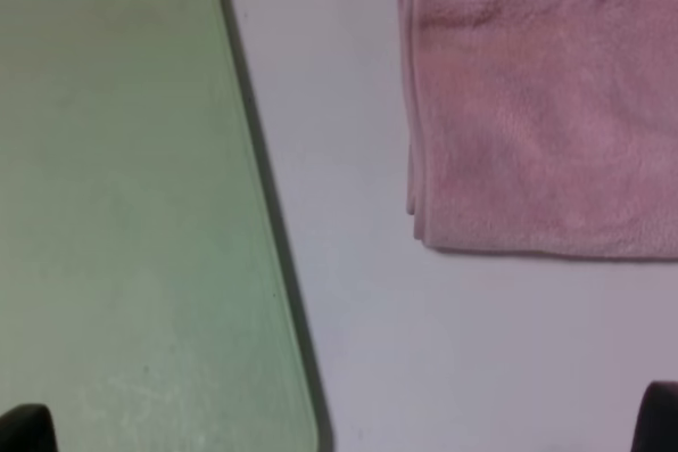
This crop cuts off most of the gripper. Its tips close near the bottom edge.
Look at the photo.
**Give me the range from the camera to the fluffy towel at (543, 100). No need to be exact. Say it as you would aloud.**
Three hundred fifty-nine millimetres

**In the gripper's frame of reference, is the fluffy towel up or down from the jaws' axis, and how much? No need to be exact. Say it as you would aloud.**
Up nineteen millimetres

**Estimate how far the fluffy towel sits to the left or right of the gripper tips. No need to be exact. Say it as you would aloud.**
Right one hundred thirteen millimetres

